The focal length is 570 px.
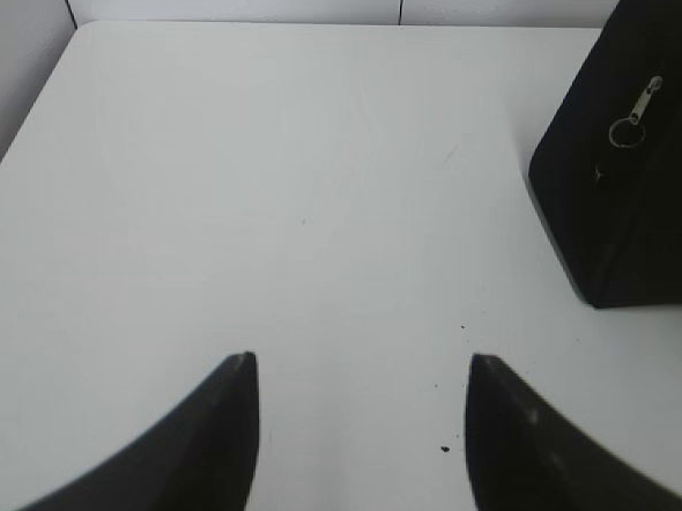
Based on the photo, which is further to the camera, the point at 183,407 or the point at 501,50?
the point at 501,50

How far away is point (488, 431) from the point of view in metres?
0.102

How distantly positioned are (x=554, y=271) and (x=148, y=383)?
0.300 m

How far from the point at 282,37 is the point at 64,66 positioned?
0.773 ft

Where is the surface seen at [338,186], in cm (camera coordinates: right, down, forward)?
(-0.2, -6.0, 49.1)

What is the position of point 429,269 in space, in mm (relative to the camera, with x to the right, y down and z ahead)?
(67, 11, 431)

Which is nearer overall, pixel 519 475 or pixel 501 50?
pixel 519 475

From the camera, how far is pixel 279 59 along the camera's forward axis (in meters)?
0.625

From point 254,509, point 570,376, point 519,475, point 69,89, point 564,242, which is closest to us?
point 519,475

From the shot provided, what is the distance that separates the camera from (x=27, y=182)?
0.486 meters

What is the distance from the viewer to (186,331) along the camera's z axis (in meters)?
0.391

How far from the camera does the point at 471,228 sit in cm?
46.1

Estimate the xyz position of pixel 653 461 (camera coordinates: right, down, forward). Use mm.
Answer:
(186, 122, 340)

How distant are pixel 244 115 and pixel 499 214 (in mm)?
263

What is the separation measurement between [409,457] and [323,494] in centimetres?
5.5

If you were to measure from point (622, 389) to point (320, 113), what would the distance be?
359 mm

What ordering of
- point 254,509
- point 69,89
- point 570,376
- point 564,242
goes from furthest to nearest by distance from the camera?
point 69,89 > point 564,242 > point 570,376 > point 254,509

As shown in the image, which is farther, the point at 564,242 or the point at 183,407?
the point at 564,242

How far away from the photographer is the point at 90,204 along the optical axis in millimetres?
469

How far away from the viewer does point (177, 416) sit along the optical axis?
3.61 inches

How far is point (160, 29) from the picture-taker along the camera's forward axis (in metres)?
0.661

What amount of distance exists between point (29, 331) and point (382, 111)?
1.187ft

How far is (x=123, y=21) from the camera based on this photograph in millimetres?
672
